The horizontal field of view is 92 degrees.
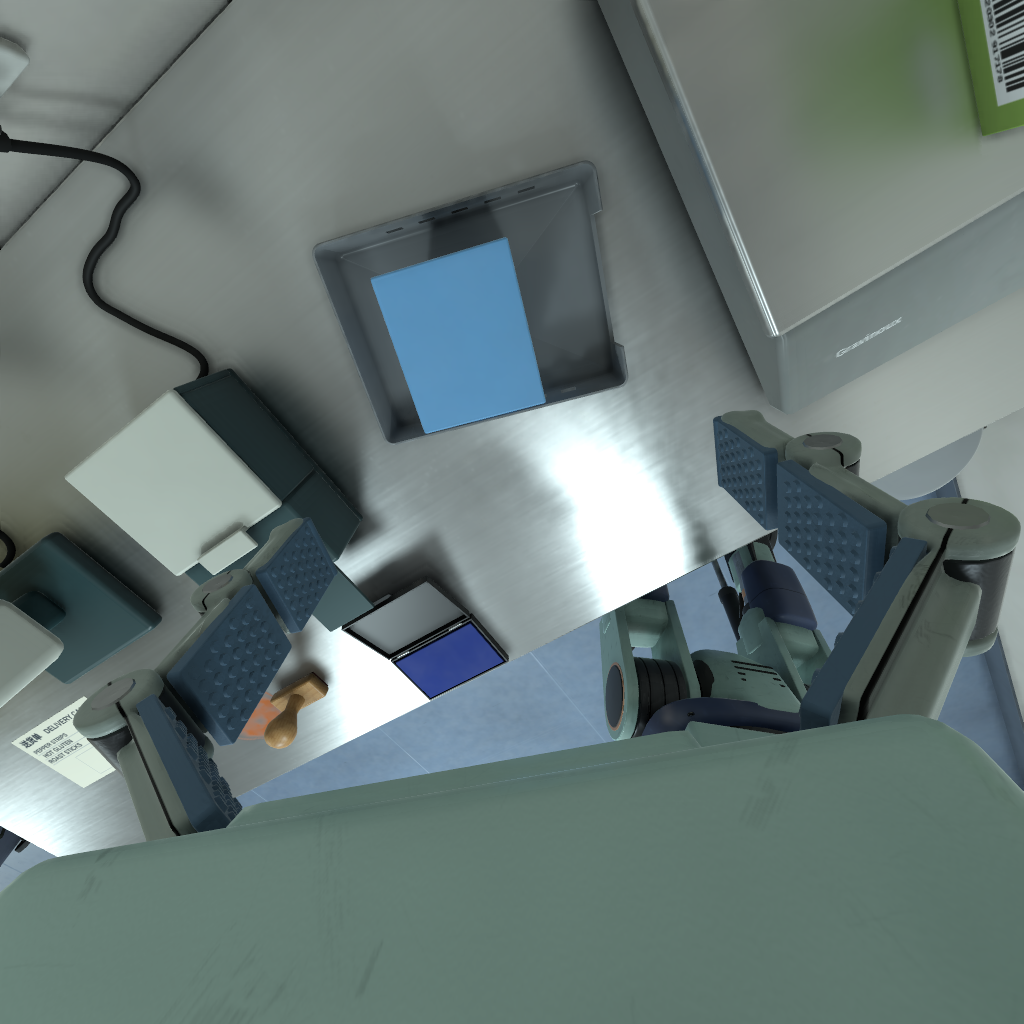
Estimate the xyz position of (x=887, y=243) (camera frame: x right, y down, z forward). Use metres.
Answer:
(0.213, -0.152, 0.280)

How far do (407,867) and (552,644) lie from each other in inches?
68.66

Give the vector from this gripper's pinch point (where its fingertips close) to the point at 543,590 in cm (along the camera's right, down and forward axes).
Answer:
(3.3, 8.6, 34.5)

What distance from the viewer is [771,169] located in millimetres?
265

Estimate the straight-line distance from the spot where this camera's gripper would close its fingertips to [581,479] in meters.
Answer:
0.297

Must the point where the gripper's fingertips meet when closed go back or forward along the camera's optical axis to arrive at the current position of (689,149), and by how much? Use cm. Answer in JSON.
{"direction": "forward", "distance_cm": 12.3}

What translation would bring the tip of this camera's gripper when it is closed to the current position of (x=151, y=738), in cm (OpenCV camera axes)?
(-6.6, 4.6, -7.9)

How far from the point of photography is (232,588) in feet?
0.449

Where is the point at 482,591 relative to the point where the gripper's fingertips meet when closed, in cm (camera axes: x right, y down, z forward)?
(-3.0, 8.7, 34.6)

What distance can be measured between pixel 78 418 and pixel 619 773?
0.563 meters

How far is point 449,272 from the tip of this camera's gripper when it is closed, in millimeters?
130

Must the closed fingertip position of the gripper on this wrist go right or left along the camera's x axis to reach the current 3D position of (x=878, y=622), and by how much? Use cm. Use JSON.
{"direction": "right", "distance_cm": 5.4}

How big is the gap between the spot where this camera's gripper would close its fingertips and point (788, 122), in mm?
259

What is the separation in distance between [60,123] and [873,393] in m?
0.624

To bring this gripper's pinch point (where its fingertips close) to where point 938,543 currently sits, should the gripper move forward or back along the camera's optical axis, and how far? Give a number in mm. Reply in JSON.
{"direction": "back", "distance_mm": 88}

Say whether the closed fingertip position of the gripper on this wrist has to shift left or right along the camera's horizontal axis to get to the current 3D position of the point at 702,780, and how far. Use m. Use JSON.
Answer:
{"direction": "right", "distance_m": 0.016}

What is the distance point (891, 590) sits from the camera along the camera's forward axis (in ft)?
0.251

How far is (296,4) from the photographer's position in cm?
31.4

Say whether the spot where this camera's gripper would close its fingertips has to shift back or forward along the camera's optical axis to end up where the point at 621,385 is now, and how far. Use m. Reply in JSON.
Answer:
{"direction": "forward", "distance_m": 0.211}

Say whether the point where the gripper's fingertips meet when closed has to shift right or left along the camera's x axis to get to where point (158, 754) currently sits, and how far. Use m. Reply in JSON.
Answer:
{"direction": "left", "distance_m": 0.062}
